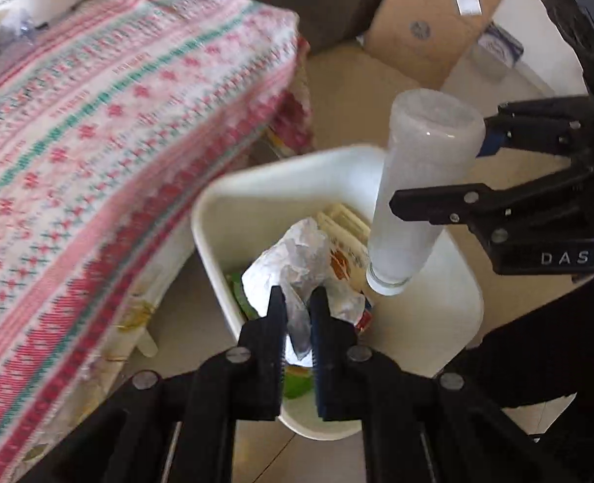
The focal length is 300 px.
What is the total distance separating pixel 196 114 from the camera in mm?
190

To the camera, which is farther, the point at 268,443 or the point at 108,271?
the point at 268,443

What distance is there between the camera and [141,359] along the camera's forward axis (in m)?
0.35

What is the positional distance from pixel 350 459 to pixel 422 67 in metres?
1.10

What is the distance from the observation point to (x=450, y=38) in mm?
712

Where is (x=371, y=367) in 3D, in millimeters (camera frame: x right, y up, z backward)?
(20, -34, -74)

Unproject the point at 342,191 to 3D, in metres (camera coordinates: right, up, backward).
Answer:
(0.049, 0.053, -0.316)

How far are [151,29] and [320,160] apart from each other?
22.3 cm

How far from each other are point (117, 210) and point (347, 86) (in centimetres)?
76.8

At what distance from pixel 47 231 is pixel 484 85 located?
64.92 inches

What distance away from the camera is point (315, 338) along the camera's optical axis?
92mm

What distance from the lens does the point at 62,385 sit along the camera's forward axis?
0.397ft

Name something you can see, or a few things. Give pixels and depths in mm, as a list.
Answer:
- white trash bin (453, 300): 289 mm
- crumpled white tissue (301, 255): 119 mm
- bottle (426, 157): 127 mm

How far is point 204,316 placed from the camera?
40.2cm

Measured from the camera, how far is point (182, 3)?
255 mm

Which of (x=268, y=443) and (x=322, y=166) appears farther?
(x=268, y=443)

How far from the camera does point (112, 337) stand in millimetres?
162

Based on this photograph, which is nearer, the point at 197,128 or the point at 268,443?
the point at 197,128
